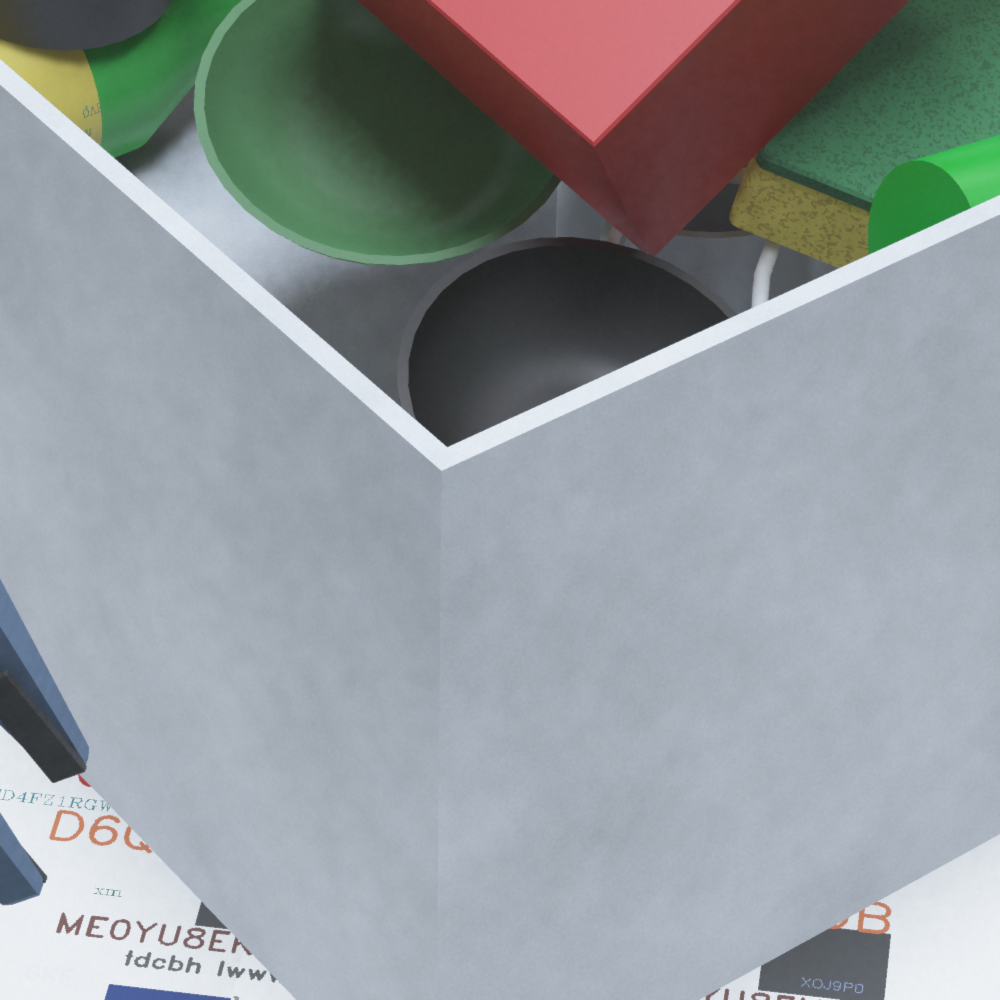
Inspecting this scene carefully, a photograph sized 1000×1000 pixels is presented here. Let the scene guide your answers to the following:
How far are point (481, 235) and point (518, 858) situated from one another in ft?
0.824

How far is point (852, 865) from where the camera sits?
3.683ft

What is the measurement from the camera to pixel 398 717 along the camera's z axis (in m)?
0.995

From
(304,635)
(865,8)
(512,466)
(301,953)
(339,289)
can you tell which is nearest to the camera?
(512,466)

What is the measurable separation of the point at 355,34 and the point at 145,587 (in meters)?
0.244

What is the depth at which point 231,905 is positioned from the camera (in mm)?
1121

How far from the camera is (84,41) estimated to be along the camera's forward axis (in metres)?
1.333

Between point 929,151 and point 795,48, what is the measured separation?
64 millimetres

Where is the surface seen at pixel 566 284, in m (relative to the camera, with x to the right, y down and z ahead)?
(0.019, -0.060, 1.190)

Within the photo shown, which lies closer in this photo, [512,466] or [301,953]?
[512,466]

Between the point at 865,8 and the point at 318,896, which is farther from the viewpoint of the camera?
the point at 865,8

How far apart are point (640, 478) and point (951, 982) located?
0.212 meters

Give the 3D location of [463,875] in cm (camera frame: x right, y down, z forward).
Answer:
(-0.9, 9.0, 101.7)

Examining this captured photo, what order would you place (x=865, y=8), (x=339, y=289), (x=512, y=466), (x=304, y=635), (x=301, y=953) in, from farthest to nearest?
(x=339, y=289) → (x=865, y=8) → (x=301, y=953) → (x=304, y=635) → (x=512, y=466)

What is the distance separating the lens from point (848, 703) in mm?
1080

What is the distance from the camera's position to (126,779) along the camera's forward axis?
1.147 meters

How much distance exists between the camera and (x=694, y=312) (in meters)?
1.187

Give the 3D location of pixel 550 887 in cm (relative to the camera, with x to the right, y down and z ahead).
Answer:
(1.2, 9.5, 104.2)

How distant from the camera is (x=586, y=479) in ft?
3.163

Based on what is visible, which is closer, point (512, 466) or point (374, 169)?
point (512, 466)

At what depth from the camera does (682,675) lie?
102.8cm

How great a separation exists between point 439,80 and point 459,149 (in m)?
0.026

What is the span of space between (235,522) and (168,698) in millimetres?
90
